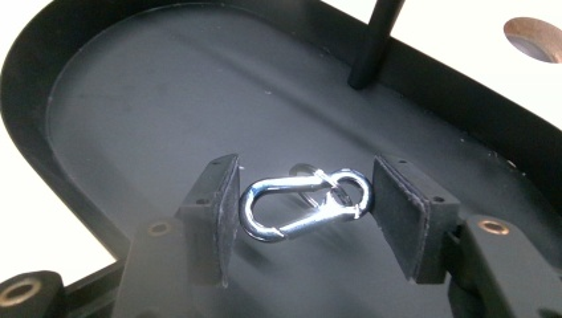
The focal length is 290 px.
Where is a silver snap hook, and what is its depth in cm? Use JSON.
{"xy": [301, 204], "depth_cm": 11.9}
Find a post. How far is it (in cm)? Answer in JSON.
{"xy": [375, 43], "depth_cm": 14.4}
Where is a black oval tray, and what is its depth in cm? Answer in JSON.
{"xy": [133, 100], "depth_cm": 15.8}
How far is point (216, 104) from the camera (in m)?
0.159
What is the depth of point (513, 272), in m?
0.052
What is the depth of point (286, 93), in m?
0.164
